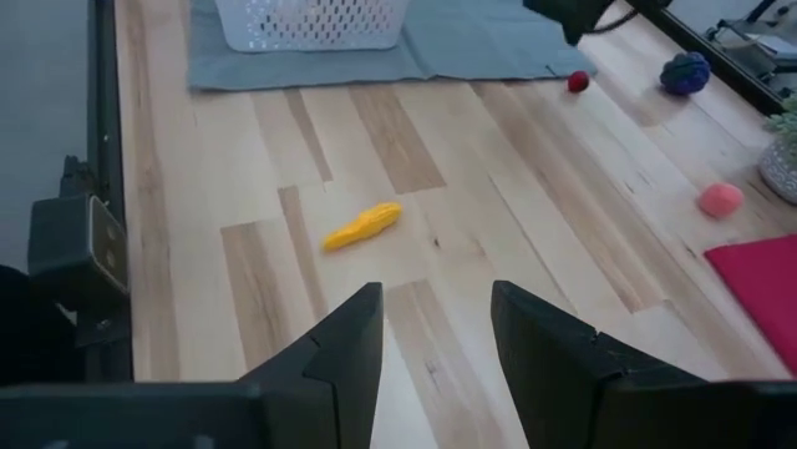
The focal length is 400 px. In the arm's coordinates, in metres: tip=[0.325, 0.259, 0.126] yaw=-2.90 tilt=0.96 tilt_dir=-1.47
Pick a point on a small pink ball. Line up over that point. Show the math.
Small pink ball: pixel (720, 200)
Where the gripper would land: (365, 399)
Gap right in the picture ≈ 0.320 m
Gap up in the picture ≈ 0.184 m
Picture right, in the arm's axes = (cos(yaw), sin(yaw)) = (cos(-2.90), sin(-2.90)) = (-0.971, -0.239)
Picture up, in the arm's axes = (-sin(yaw), cos(yaw)) = (0.239, -0.971)
Move = gap right × picture right + gap up × picture up = 0.320 × (-0.971, -0.239) + 0.184 × (0.239, -0.971) = (-0.267, -0.255) m
Goal = tip + move = (0.325, 0.259) + (-0.267, -0.255) = (0.058, 0.004) m
Distance to move = √((-0.267)² + (-0.255)²) = 0.369 m
Already lined up (within 0.02 m)? 0.369 ≥ 0.02, so no
